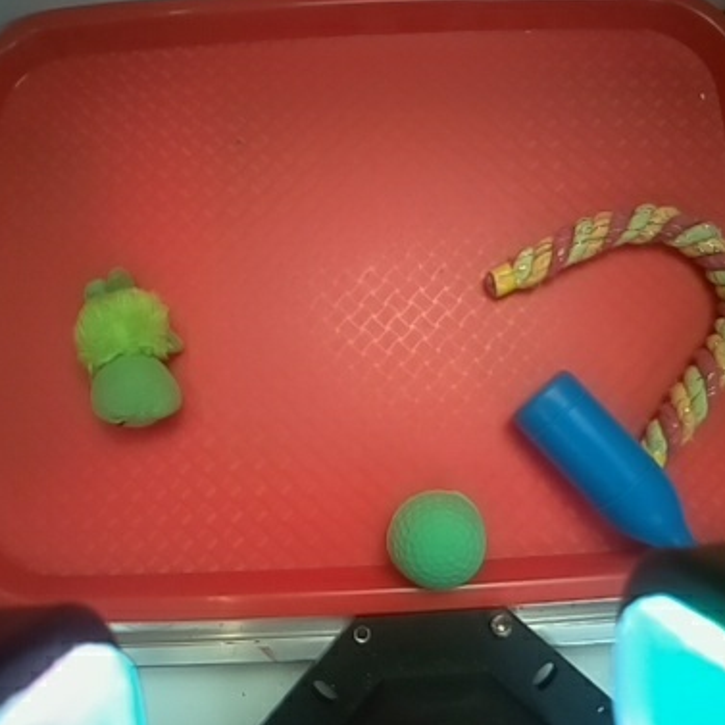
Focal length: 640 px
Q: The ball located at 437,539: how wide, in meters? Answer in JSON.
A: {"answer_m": 0.040}
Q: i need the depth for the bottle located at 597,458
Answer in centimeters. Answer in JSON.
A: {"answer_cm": 26.1}
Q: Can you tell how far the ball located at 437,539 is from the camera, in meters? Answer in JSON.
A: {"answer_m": 0.253}
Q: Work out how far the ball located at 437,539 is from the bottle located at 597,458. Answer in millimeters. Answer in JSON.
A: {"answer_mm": 74}
